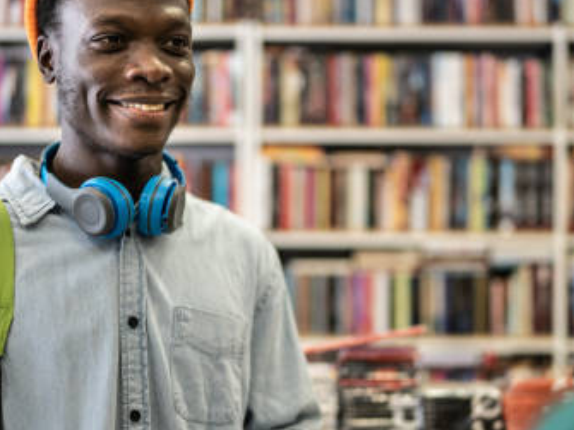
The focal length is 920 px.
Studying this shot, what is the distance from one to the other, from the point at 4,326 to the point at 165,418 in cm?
23

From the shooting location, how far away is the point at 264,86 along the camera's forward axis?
3156mm

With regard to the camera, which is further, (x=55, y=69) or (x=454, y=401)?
(x=454, y=401)

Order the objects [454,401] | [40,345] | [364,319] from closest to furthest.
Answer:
[40,345], [454,401], [364,319]

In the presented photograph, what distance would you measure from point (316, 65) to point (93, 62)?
201cm

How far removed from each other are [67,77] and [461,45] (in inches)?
92.0

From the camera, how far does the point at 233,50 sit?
3.36 m

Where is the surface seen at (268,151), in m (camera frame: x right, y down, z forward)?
(-0.06, -0.22, 3.19)

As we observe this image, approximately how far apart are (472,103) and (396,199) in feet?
1.39

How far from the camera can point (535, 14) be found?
321cm

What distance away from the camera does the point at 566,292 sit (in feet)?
10.4

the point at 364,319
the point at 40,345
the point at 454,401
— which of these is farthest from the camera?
the point at 364,319

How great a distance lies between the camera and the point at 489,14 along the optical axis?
3210 millimetres

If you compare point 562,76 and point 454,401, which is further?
point 562,76

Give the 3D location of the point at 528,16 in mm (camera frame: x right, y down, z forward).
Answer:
(842, -692, 3216)

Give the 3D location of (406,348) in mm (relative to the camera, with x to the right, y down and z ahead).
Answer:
(240, 267, 1837)

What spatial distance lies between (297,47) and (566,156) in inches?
40.4

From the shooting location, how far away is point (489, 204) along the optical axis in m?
3.17

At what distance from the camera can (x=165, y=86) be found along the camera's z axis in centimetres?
123

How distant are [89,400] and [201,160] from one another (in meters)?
2.09

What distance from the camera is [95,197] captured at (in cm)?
116

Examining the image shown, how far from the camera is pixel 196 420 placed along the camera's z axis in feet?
3.88
